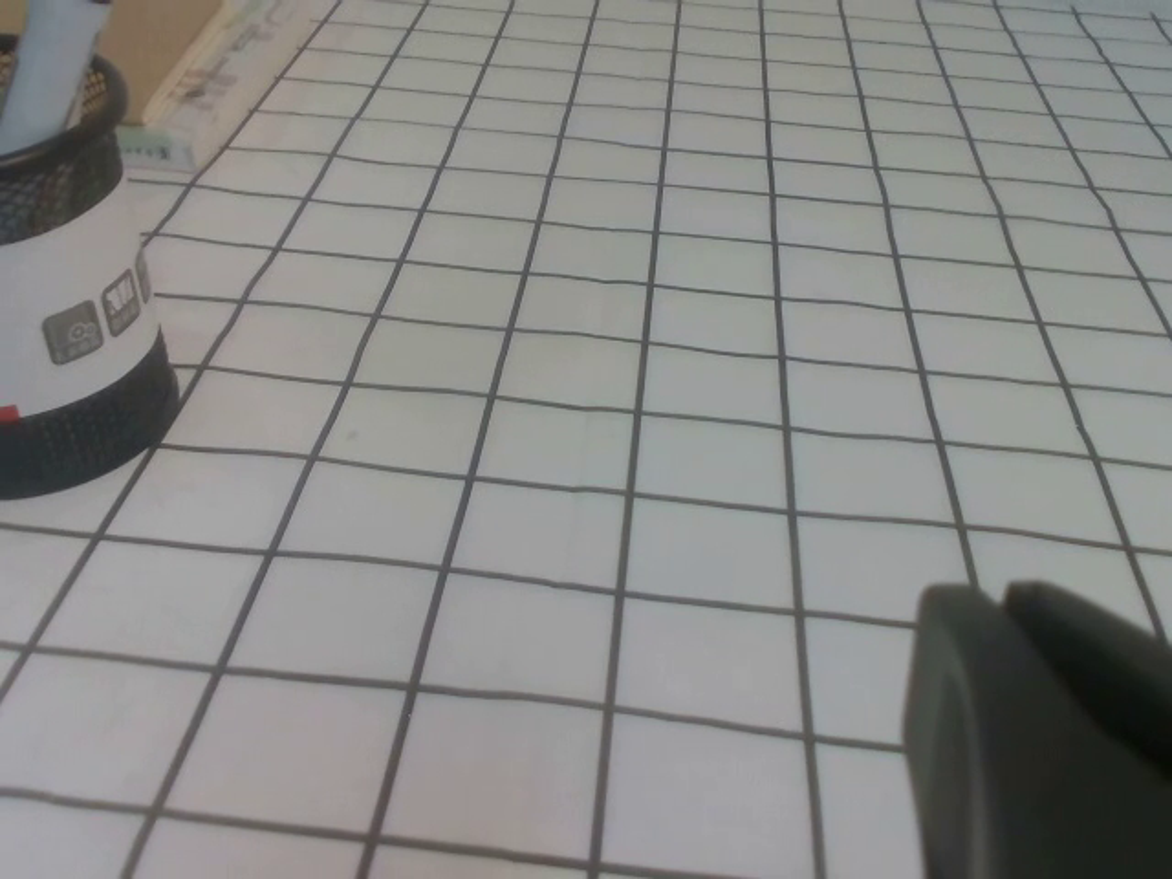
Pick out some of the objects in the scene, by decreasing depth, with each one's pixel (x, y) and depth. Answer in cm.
cardboard box: [242, 50]; 52.6 cm
cardboard box: [151, 41]; 50.9 cm
black mesh pen holder: [88, 385]; 30.6 cm
white pen: [55, 50]; 24.7 cm

